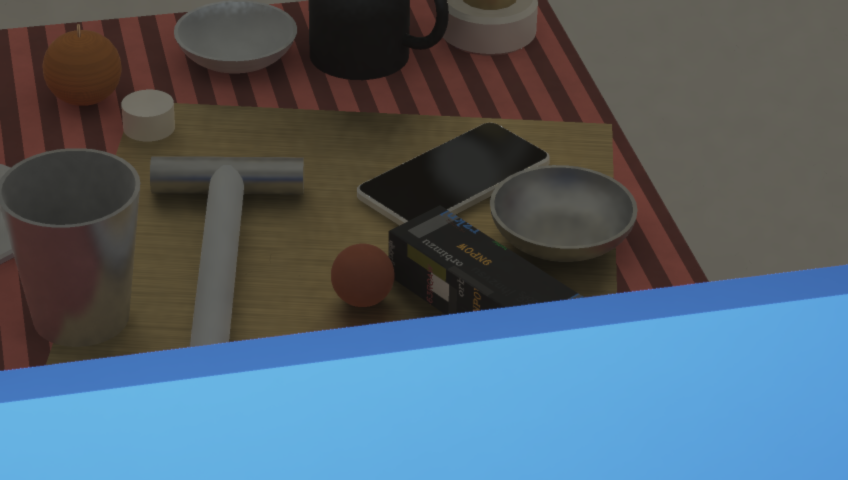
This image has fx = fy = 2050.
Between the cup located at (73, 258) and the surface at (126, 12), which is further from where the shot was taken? The surface at (126, 12).
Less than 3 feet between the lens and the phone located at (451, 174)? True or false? False.
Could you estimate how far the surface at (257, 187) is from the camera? 4.8 feet.
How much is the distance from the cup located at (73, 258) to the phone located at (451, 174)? 1.1 feet.
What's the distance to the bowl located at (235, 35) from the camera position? 5.5 feet.
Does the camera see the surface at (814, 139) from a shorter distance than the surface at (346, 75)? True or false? False.
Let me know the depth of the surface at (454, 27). 5.4 feet.
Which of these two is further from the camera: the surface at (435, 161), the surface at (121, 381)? The surface at (435, 161).
